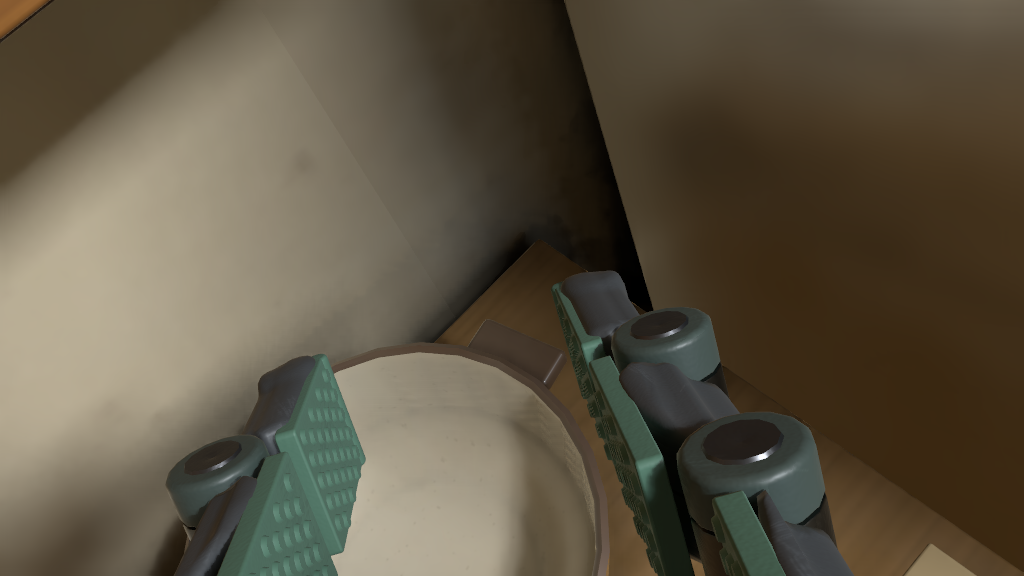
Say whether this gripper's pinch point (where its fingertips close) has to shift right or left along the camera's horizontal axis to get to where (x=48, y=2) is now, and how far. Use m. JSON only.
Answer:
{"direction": "left", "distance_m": 0.080}

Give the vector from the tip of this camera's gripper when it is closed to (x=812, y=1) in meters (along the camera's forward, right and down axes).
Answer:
(0.177, 0.117, -0.126)

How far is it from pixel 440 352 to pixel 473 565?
11.2 cm

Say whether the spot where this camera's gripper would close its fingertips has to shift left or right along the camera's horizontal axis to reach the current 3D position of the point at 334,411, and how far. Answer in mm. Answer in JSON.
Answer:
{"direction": "left", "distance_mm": 23}

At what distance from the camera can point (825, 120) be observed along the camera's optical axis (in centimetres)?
39.2

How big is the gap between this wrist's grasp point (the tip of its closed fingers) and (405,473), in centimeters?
37.4

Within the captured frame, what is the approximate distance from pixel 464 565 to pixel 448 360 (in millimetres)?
107

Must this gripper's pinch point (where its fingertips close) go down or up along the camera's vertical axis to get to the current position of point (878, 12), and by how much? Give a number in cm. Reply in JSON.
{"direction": "up", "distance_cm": 11.6}

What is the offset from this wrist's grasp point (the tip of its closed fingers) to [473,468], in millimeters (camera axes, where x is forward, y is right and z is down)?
(353, -11, 75)

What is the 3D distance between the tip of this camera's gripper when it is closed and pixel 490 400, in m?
0.337

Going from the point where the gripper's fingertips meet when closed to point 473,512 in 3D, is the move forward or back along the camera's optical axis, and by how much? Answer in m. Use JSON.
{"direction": "forward", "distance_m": 0.344}

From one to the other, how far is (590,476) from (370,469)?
0.152 meters

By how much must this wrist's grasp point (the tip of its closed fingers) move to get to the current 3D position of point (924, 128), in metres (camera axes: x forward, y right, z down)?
(0.182, 0.160, -0.081)

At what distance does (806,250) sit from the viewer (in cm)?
48.4

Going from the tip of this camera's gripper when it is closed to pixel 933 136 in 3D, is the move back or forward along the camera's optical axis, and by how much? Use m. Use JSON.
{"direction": "forward", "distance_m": 0.182}

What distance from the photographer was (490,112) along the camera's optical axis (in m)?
0.536

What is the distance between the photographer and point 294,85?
0.435 meters

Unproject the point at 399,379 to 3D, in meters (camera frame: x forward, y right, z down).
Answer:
(0.510, -0.060, 0.048)

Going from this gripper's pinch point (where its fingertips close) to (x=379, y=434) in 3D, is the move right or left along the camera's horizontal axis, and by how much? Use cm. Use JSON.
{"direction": "left", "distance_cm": 6.4}

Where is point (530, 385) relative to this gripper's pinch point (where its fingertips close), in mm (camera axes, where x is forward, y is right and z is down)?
(295, 18, 24)
